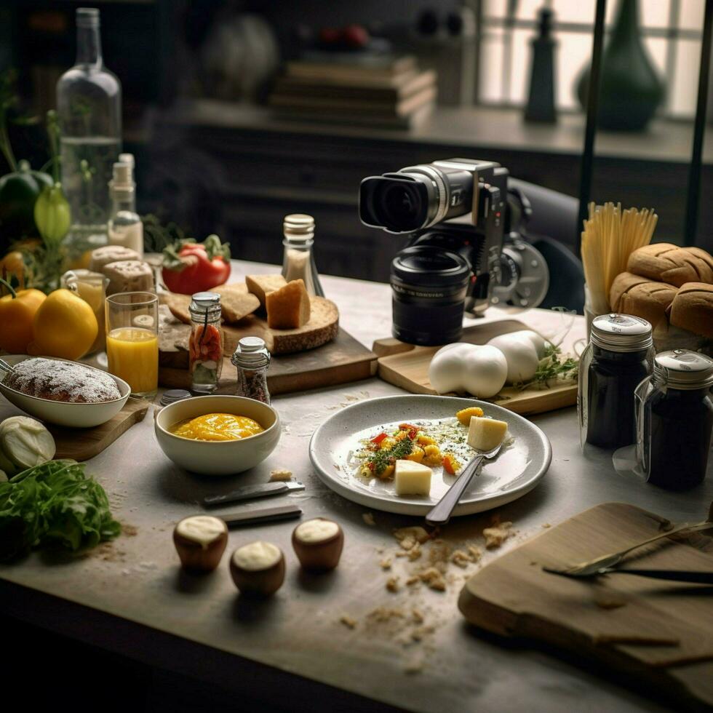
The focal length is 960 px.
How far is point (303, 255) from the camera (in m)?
1.678
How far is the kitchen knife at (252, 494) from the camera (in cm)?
111.2
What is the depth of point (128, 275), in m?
1.593
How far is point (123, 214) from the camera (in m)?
1.791
